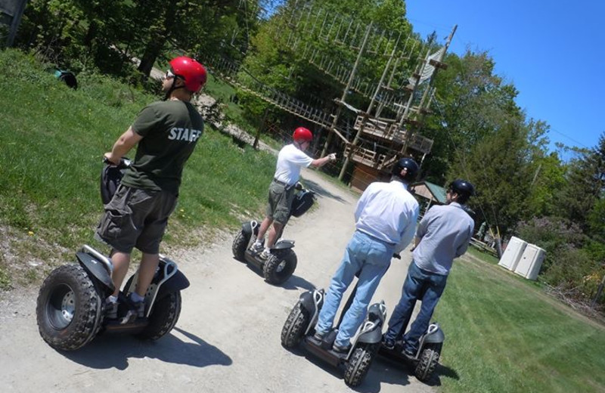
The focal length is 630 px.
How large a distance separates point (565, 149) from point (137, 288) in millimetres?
75695

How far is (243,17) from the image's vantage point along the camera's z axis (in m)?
26.8

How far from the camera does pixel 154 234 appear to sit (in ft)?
16.4

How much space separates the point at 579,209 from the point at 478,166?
7701 millimetres

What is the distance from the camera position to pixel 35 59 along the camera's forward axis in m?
17.3

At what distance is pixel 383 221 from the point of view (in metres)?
6.21

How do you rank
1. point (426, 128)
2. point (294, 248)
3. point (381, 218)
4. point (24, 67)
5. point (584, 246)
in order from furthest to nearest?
point (426, 128) > point (584, 246) > point (24, 67) > point (294, 248) > point (381, 218)

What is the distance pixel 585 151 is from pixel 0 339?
51.3 meters

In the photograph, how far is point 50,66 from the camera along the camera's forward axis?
57.6ft

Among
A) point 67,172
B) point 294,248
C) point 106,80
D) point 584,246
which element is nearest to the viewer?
point 67,172

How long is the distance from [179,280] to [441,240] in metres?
3.19

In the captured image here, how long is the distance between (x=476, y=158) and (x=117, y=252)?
1702 inches

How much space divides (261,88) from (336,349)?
2441cm

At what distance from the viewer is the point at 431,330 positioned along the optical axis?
731 cm

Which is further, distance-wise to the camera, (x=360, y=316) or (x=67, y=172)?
(x=67, y=172)

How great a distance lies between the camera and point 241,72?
29.0 m

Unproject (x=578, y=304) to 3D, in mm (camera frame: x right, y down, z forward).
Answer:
(11680, 4566, 26688)

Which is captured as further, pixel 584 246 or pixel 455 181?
pixel 584 246

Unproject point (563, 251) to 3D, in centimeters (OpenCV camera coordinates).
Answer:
(1446, 304, 3497)

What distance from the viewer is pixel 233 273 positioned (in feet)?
27.6

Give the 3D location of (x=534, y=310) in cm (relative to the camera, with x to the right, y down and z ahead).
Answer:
(729, 360, 1980)

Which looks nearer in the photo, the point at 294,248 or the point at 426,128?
the point at 294,248

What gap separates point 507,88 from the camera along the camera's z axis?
67.2m
